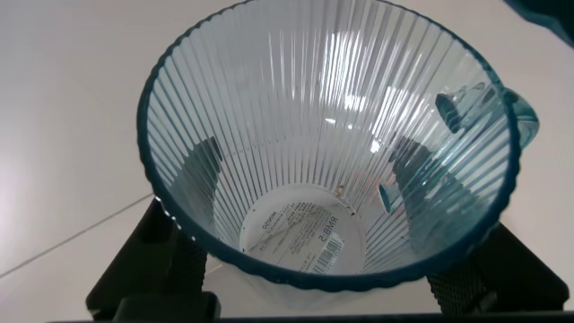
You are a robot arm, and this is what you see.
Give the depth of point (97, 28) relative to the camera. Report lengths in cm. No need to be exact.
32 centimeters
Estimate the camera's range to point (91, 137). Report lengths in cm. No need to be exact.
32 centimeters
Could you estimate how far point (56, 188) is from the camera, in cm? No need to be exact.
31 centimeters
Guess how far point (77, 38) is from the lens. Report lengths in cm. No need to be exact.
32 centimeters
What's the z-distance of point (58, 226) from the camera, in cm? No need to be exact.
31 centimeters
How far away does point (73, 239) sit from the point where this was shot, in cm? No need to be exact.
31 centimeters
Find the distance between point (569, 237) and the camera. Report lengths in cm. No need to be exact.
28 centimeters
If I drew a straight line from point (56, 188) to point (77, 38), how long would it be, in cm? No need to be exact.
17 centimeters
